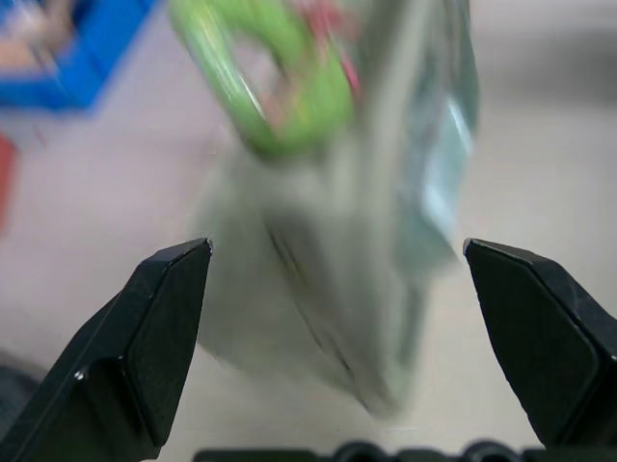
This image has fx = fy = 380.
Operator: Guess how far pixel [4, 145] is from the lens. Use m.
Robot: In this image, the depth of pixel [4, 145] is roughly 0.398 m.
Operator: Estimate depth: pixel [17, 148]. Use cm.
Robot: In this image, the depth of pixel [17, 148] is roughly 43.0 cm.
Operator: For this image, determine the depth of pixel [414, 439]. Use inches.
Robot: From where the picture was taken, pixel [414, 439] is about 8.5 in away.
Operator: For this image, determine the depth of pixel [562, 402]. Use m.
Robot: The camera sees pixel [562, 402] at a depth of 0.068 m.
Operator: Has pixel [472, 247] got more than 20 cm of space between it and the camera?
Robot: no
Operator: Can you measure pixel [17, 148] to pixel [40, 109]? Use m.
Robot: The distance separating pixel [17, 148] and pixel [40, 109] is roughly 0.053 m.
